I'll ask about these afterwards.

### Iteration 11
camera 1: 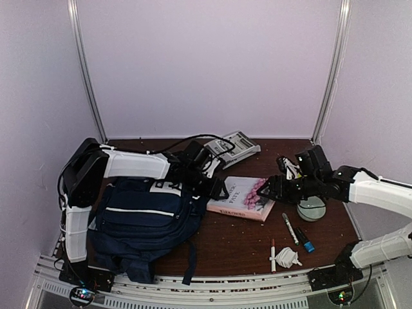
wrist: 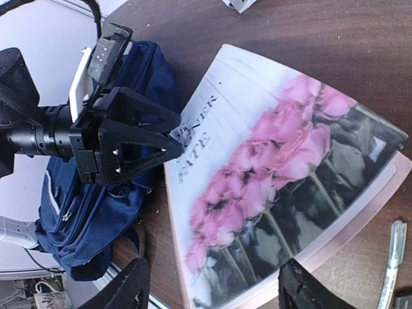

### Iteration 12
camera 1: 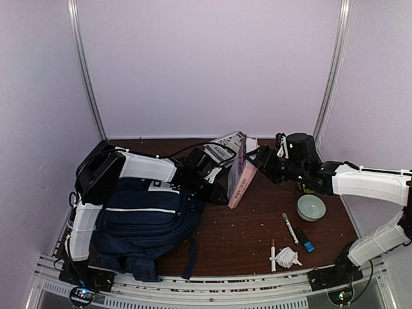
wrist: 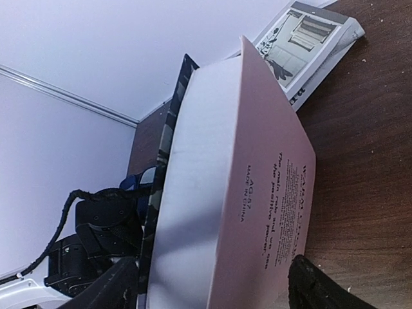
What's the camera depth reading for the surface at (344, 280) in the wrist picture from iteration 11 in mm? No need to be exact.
158mm
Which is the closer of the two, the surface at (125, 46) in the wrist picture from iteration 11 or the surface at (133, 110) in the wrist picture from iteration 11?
the surface at (125, 46) in the wrist picture from iteration 11
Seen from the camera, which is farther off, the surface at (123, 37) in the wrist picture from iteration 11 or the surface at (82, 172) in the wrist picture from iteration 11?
the surface at (82, 172) in the wrist picture from iteration 11
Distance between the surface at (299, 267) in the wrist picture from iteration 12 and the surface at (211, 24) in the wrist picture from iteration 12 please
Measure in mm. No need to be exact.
487mm
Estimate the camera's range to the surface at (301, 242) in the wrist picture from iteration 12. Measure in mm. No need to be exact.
217mm
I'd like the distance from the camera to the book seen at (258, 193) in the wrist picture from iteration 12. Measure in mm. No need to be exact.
125mm
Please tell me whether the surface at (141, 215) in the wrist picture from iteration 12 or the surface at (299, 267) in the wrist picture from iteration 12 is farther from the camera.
the surface at (141, 215) in the wrist picture from iteration 12
